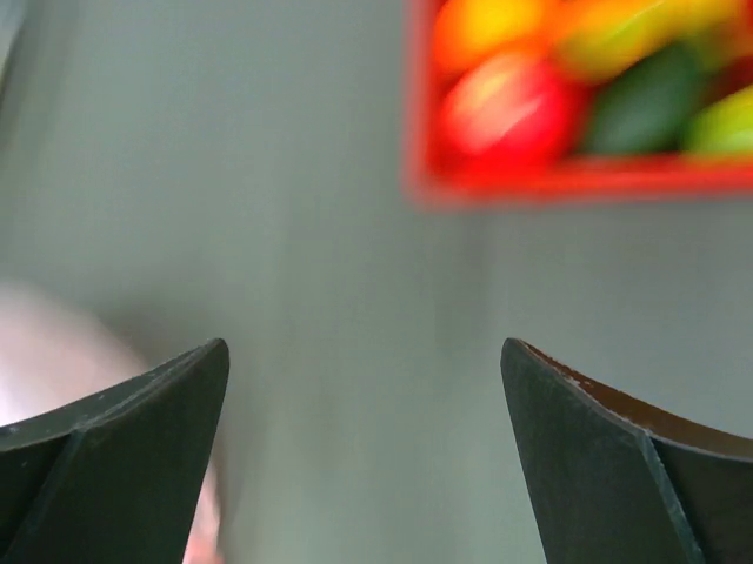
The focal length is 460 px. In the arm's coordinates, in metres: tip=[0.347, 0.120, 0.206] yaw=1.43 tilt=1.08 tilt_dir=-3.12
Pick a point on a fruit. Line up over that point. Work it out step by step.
Fruit: pixel (641, 112)
Spot straight below the gripper: (444, 361)
Gap right in the picture ≈ 0.126 m
Gap up in the picture ≈ 0.141 m
Picture right, in the arm's axes = (cos(yaw), sin(yaw)) = (cos(1.43), sin(1.43)) = (0.140, 0.990)
Picture up, in the arm's axes = (-sin(yaw), cos(yaw)) = (-0.990, 0.140)
Move = gap right · picture right + gap up · picture up = 0.126 · (0.140, 0.990) + 0.141 · (-0.990, 0.140) = (-0.122, 0.144) m
Target = tip + move = (0.347, 0.120) + (-0.122, 0.144) = (0.225, 0.264) m
Length of the move = √((-0.122)² + 0.144²) = 0.189 m
Lined up before moving (within 0.02 m)? 0.189 ≥ 0.02, so no
